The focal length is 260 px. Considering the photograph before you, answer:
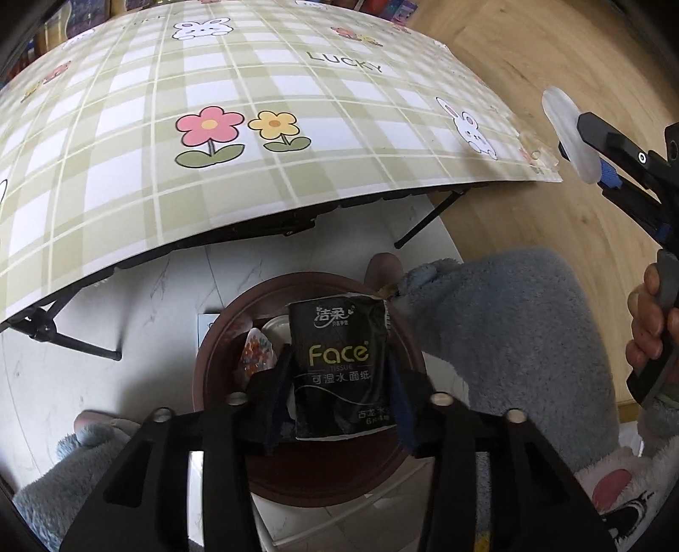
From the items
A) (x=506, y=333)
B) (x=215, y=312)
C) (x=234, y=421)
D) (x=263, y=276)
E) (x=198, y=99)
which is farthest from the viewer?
(x=263, y=276)

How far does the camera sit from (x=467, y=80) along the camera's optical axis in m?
0.38

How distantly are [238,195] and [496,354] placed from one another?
0.28m

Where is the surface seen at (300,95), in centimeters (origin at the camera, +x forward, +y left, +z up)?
(15.2, 2.7, 13.4)

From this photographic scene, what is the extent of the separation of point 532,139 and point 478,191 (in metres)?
0.38

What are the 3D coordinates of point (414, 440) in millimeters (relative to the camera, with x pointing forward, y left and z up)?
(65, -23, -47)

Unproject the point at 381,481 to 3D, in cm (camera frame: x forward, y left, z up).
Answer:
(22.8, -4.9, -22.3)

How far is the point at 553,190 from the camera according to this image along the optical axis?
50.8 cm

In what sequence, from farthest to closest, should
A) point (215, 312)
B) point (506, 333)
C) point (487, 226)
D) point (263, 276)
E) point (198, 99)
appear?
point (487, 226) > point (263, 276) > point (215, 312) > point (506, 333) > point (198, 99)

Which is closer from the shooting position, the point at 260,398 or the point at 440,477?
the point at 440,477

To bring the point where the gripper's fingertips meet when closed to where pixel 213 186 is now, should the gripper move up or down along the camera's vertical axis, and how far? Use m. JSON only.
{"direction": "up", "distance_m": 0.080}

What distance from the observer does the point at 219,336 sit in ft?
0.75

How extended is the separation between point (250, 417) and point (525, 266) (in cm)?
32.3

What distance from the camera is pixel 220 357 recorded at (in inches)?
9.87

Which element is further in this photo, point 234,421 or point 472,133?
point 472,133

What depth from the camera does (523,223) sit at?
0.64 m

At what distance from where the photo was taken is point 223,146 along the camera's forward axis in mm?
116

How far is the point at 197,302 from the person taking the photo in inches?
20.84

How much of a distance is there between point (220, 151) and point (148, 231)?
0.186 feet

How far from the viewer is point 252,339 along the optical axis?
35.4 centimetres

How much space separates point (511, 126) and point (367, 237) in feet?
1.65

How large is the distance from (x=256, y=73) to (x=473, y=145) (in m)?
0.23

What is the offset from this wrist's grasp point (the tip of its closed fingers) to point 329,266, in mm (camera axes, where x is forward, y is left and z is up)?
(550, 20, 78)

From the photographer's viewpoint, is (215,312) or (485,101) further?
(215,312)

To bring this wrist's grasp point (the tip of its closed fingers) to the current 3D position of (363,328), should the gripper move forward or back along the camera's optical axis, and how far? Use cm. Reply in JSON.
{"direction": "back", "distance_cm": 2.3}

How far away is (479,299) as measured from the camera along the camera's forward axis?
0.30m

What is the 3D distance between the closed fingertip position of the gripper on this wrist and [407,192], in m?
0.11
